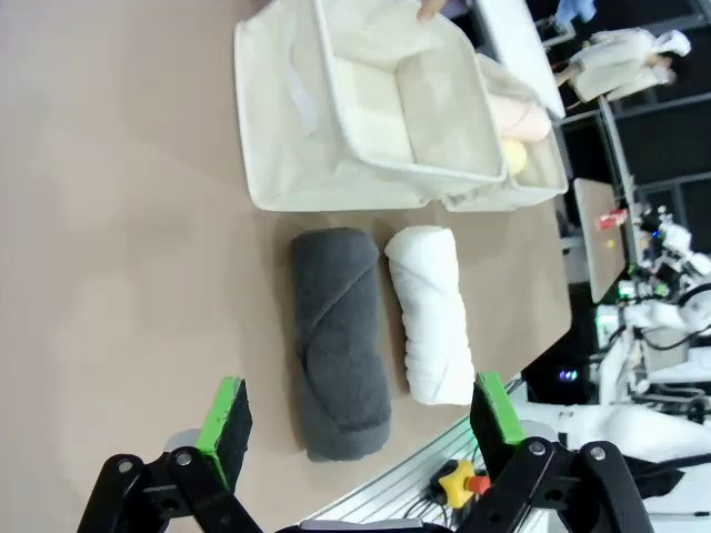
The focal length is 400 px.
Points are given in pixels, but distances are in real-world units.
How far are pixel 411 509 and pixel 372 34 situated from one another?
0.789 m

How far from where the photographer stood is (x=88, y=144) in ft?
0.863

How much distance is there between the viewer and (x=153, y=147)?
0.999 feet

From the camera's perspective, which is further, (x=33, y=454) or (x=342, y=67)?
(x=342, y=67)

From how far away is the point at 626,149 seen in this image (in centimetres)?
317.3

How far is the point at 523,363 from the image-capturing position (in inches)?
28.86

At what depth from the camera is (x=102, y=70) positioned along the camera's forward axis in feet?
0.888

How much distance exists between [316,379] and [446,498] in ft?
1.792

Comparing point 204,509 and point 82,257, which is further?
point 82,257

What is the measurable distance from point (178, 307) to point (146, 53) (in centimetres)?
23.6

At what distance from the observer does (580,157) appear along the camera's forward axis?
3.504 meters

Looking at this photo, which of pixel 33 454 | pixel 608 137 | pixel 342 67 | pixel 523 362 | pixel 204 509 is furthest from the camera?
pixel 608 137

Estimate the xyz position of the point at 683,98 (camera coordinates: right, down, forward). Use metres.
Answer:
(3.033, -1.606, 2.549)

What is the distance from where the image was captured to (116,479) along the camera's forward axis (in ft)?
0.264

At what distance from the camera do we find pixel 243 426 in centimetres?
12.6

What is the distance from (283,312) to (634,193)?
13.301 feet

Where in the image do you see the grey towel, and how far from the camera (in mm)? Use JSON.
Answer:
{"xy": [339, 338], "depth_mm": 341}

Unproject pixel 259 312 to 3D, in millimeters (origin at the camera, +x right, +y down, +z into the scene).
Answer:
(-86, 36, 360)
